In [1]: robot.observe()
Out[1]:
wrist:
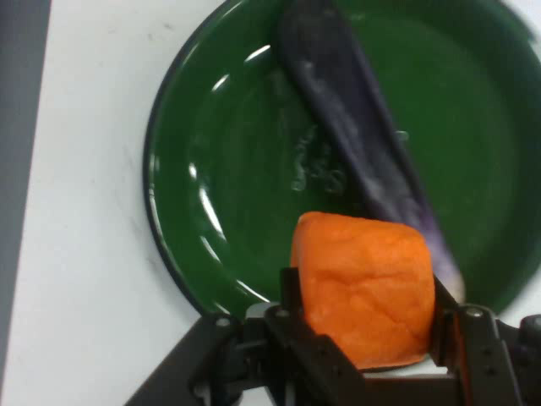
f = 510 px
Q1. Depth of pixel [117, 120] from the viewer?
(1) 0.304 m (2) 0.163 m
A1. 1

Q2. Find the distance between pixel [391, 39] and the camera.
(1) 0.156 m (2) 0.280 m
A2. 2

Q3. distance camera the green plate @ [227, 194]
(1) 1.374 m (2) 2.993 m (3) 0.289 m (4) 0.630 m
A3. 3

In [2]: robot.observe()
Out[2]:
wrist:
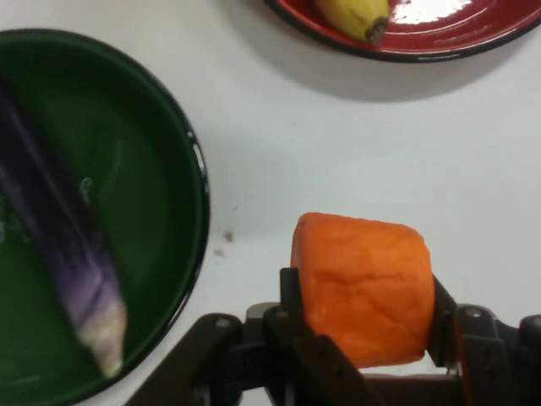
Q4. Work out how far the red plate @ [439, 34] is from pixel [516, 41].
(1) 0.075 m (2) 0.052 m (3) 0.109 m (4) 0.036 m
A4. 2

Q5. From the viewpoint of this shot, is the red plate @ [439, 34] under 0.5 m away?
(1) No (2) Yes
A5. 2

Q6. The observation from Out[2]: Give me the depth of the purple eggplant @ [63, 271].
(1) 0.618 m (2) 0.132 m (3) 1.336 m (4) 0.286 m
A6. 4

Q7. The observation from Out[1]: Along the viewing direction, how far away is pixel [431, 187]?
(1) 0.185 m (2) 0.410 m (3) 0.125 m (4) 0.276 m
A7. 4

